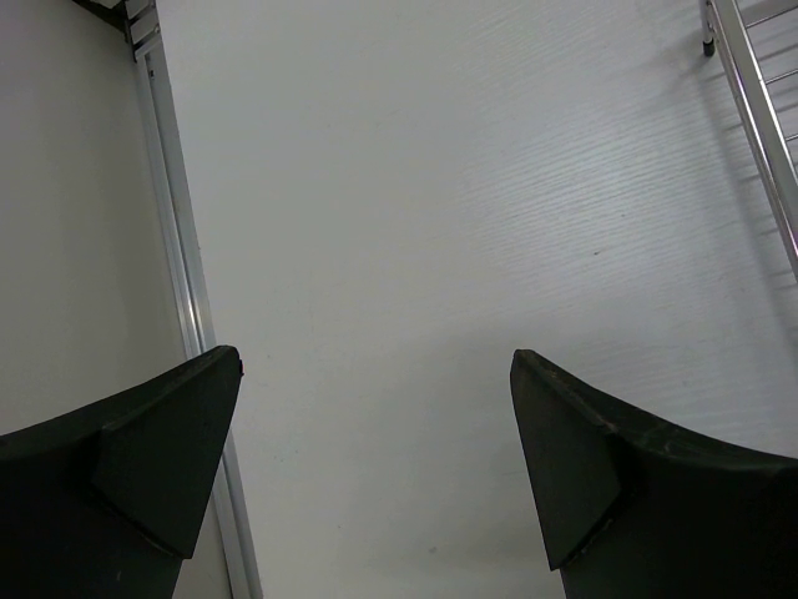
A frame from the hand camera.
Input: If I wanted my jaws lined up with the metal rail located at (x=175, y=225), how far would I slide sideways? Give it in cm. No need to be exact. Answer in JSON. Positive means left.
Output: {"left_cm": 20}
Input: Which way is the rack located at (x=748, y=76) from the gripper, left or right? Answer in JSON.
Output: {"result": "right"}
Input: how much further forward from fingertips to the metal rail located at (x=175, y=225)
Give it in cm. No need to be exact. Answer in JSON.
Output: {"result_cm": 27}
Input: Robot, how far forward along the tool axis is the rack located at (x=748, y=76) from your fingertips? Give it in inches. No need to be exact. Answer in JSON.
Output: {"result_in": 4}
